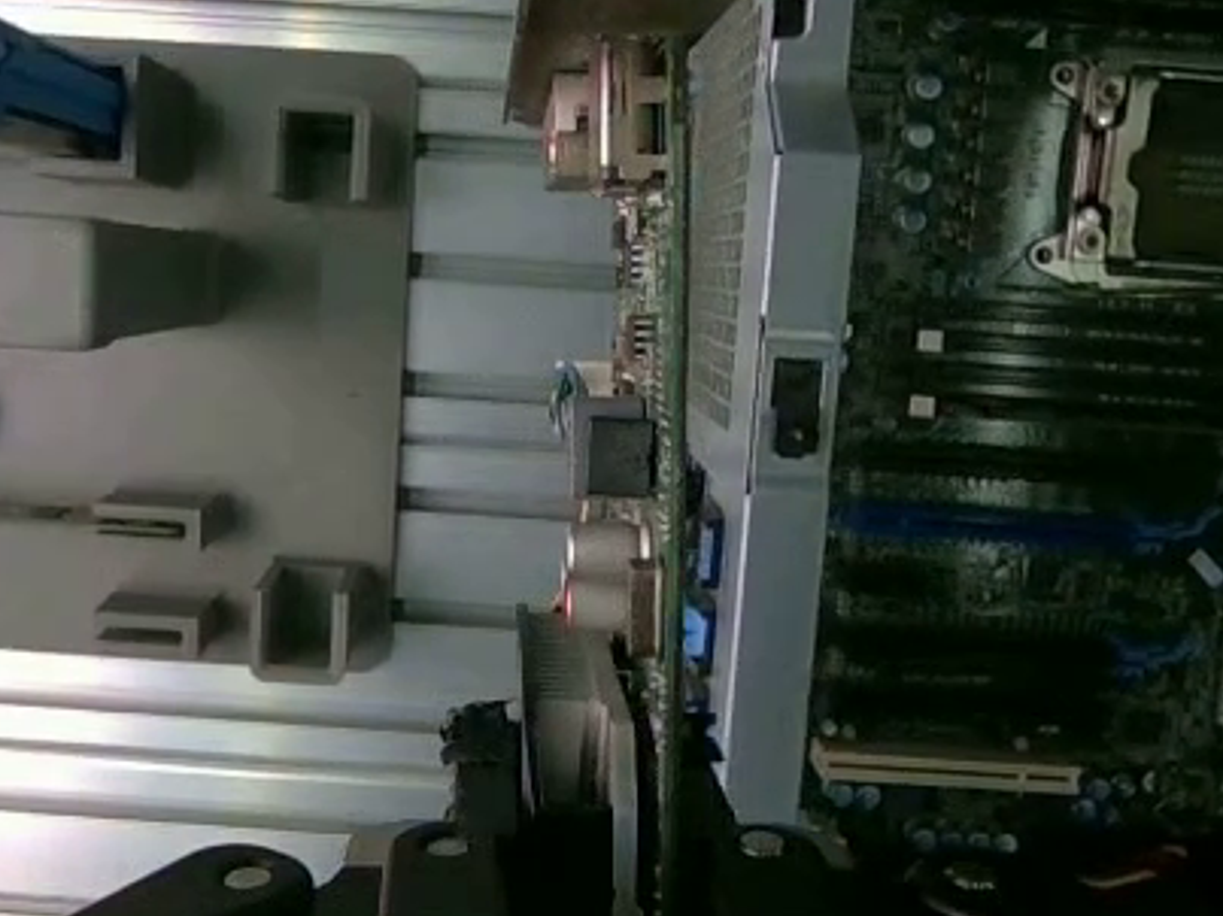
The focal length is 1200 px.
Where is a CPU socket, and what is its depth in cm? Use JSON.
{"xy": [1206, 162], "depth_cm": 37.1}
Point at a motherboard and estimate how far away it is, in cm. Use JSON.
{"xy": [1160, 547], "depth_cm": 38.6}
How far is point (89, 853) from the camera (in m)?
0.429
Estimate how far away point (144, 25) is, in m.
0.394
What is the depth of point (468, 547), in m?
0.413
